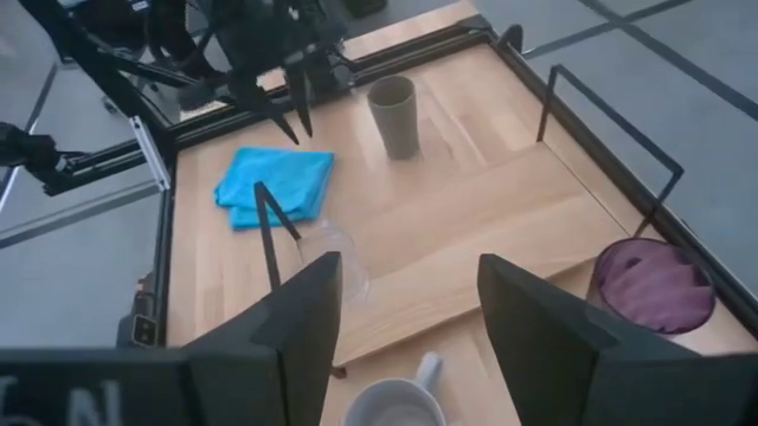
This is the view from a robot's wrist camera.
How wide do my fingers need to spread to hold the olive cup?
About 6.5 cm.

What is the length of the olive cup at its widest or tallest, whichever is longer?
About 13.8 cm.

